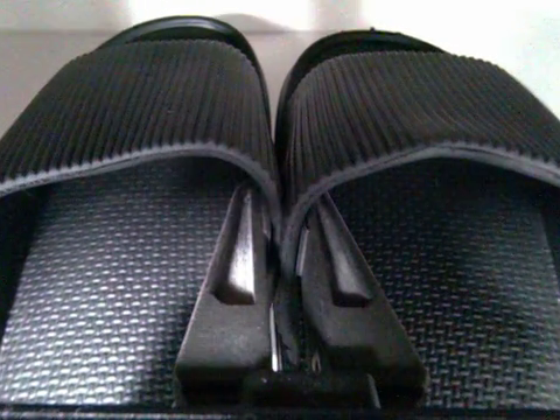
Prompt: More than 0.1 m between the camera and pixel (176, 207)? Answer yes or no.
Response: Yes.

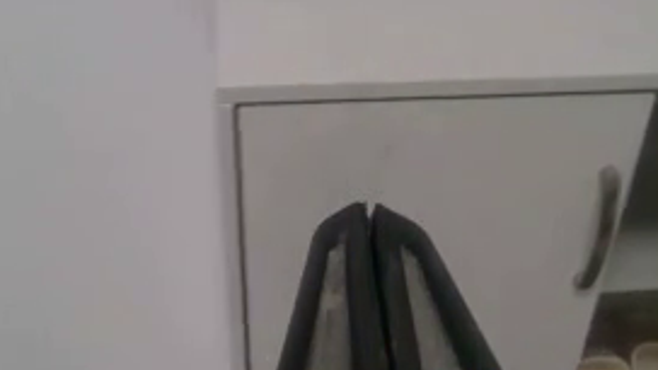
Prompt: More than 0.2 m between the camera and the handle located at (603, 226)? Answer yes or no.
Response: Yes.

